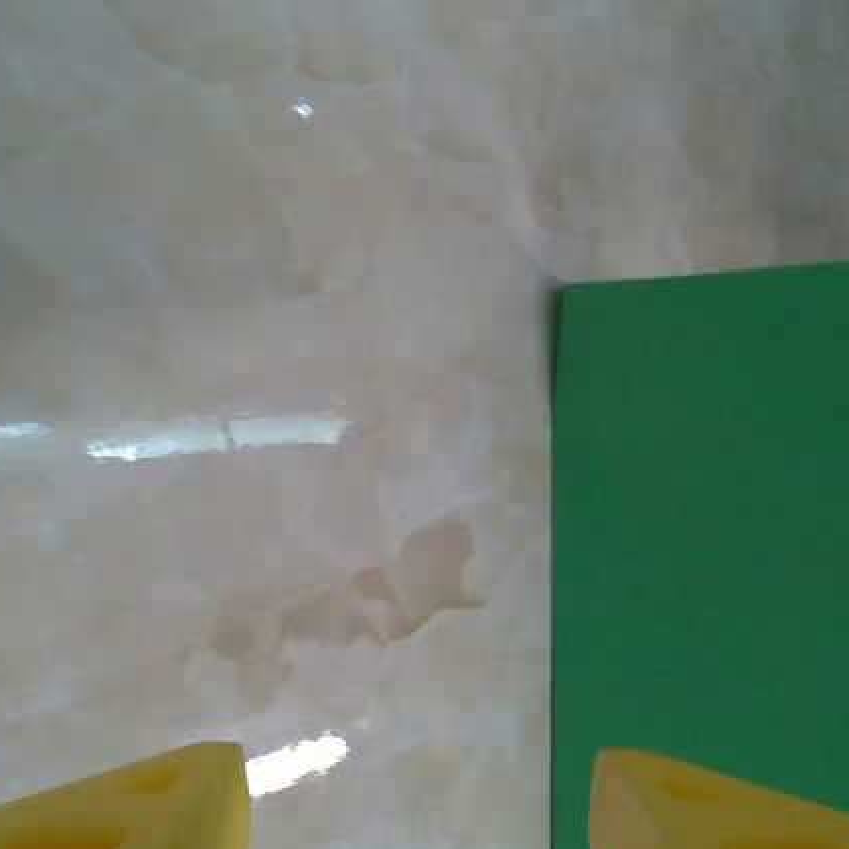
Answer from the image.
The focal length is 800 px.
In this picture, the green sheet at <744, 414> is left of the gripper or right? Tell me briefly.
Right, I think.
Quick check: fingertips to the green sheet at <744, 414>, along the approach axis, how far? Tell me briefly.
Something like 11.2cm.
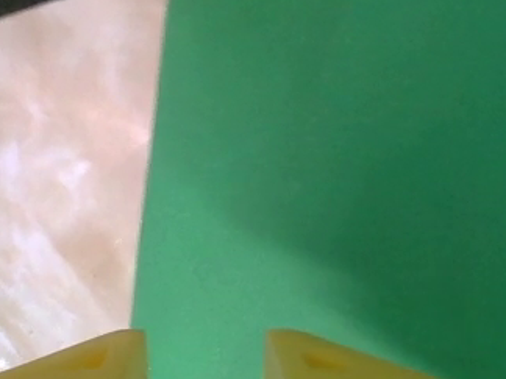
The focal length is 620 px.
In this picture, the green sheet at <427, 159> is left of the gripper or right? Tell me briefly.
Right, I think.
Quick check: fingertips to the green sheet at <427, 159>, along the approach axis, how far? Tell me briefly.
Something like 2.1cm.
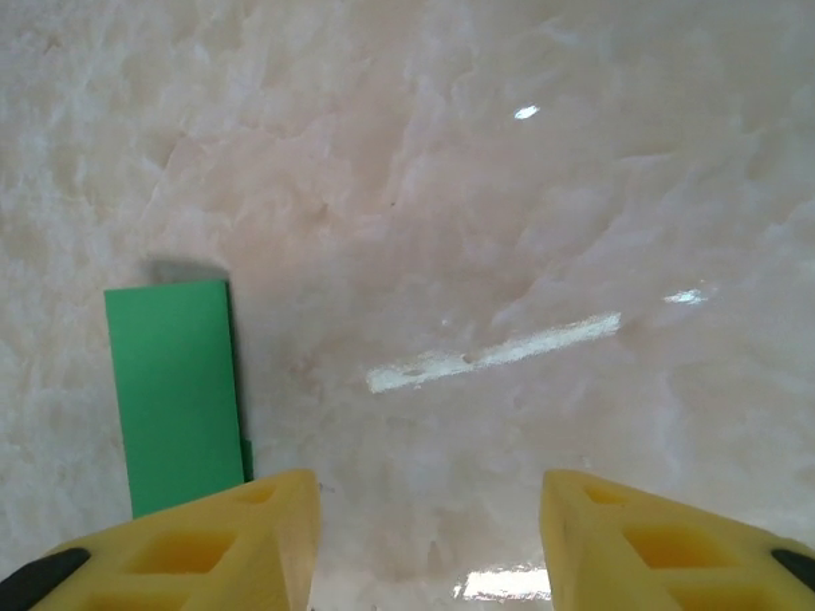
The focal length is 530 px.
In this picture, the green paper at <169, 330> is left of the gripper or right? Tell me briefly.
Left, I think.
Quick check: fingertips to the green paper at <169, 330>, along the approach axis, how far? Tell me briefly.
Something like 19.9cm.
